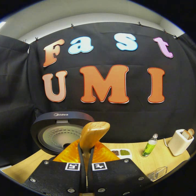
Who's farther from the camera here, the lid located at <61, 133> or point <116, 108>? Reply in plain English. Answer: Between point <116, 108> and the lid located at <61, 133>, the one that lies farther from the camera is point <116, 108>.
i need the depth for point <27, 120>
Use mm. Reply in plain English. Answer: Along the camera's viewing axis, point <27, 120> is 685 millimetres out.
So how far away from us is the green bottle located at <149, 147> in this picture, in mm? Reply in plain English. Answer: The green bottle located at <149, 147> sits 373 millimetres from the camera.
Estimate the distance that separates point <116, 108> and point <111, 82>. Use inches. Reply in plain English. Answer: The distance of point <116, 108> from point <111, 82> is about 8.4 inches.
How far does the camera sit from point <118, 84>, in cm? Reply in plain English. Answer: The camera is separated from point <118, 84> by 61.0 centimetres.
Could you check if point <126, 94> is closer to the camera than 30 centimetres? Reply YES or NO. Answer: NO
